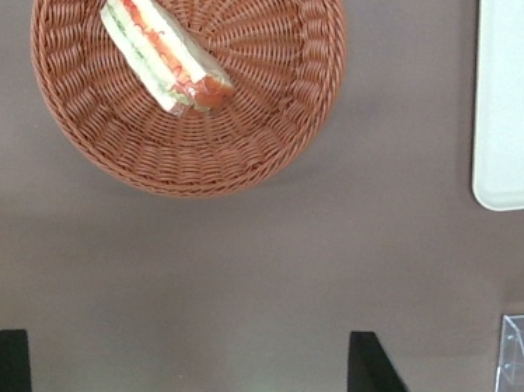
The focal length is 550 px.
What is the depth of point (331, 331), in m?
0.663
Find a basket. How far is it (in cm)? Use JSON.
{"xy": [265, 123], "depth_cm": 56.4}
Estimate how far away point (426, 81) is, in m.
0.567
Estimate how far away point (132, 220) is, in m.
0.616
